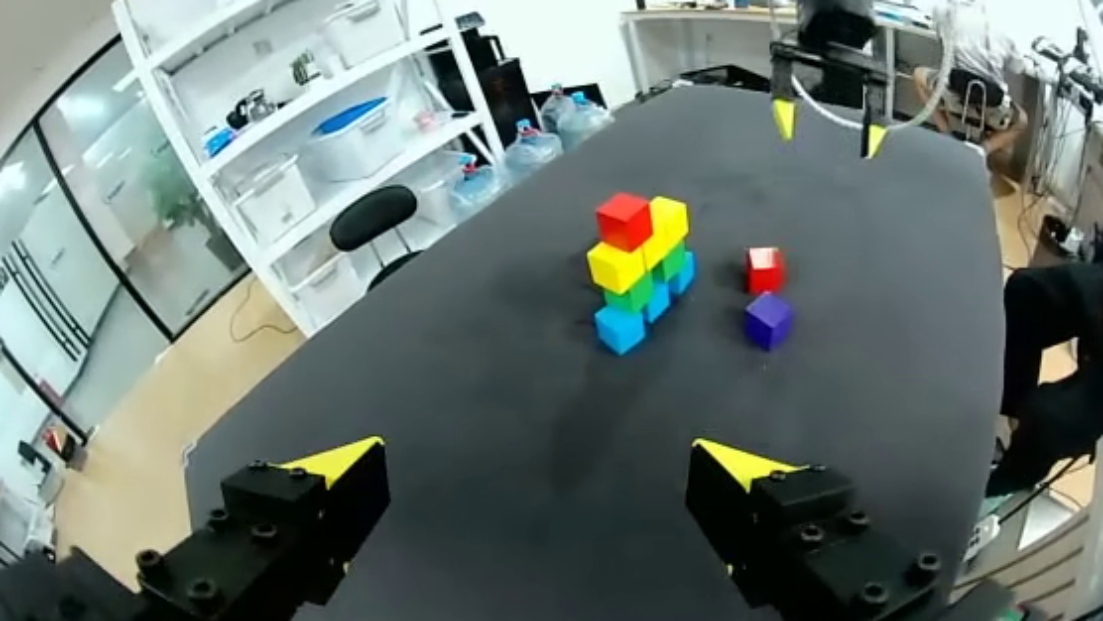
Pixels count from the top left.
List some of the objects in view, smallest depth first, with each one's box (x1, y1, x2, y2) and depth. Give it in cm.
1. red cube: [597, 192, 653, 252], 28.9 cm
2. purple cube: [744, 292, 794, 351], 29.2 cm
3. yellow cube: [587, 242, 647, 294], 30.6 cm
4. yellow cube: [651, 196, 690, 248], 32.6 cm
5. green cube: [603, 274, 655, 313], 32.9 cm
6. red cube: [746, 248, 786, 294], 33.3 cm
7. blue cube: [595, 306, 647, 355], 33.5 cm
8. blue cube: [643, 282, 671, 325], 36.0 cm
9. black chair: [329, 185, 419, 290], 124.8 cm
10. white storage shelf: [202, 32, 448, 179], 125.6 cm
11. white plastic bin: [234, 155, 315, 242], 126.5 cm
12. white plastic bin: [307, 99, 403, 183], 136.2 cm
13. white storage shelf: [264, 113, 482, 264], 141.0 cm
14. white plastic bin: [290, 254, 363, 329], 152.3 cm
15. clear plastic water bottle: [504, 119, 563, 183], 169.9 cm

